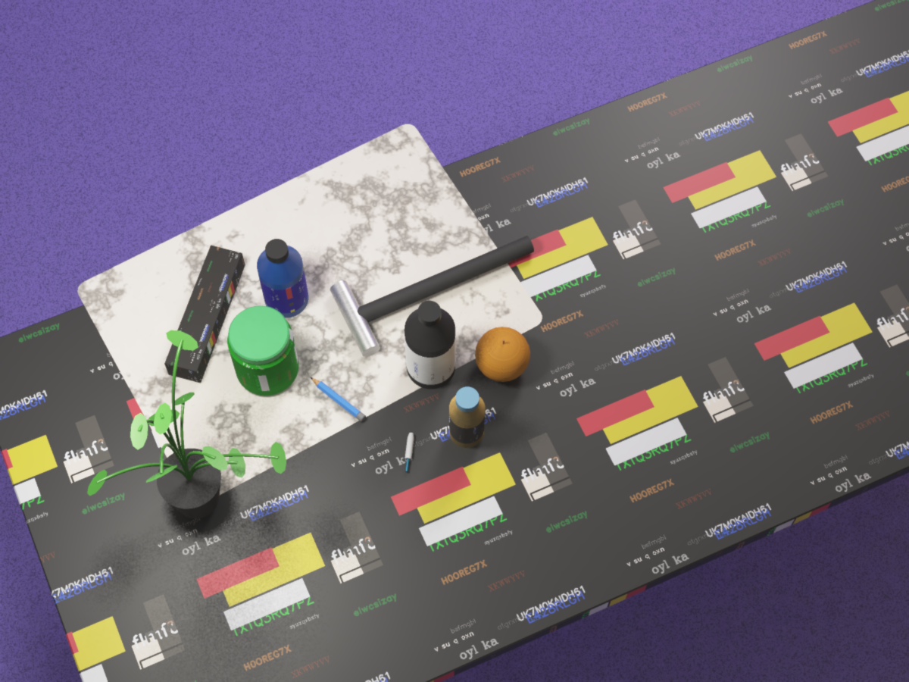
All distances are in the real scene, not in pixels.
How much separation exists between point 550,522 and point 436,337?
28.6 centimetres

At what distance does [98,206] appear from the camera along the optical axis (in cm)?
301.5

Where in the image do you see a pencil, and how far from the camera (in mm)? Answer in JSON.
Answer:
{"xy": [339, 399], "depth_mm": 2164}

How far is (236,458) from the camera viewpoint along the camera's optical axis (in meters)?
1.992

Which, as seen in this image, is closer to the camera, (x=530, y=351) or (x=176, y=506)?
(x=176, y=506)

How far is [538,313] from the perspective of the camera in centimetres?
223.1

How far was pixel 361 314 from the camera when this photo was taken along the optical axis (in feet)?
7.225

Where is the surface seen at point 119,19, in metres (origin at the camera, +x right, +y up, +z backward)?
(-0.665, 0.638, -3.196)

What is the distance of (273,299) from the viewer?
2.180 meters

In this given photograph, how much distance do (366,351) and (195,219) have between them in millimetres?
928

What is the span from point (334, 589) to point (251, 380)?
0.975 feet

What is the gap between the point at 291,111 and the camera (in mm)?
3104

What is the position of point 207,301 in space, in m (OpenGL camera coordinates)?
(-0.337, 0.054, -2.195)

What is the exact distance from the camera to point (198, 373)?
215.8 centimetres

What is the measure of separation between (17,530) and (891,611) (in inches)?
58.26

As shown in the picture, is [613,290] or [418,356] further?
[613,290]

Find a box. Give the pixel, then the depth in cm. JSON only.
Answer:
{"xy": [207, 311], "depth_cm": 218.8}

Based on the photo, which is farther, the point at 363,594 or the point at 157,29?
the point at 157,29

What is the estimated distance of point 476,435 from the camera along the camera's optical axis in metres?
2.115
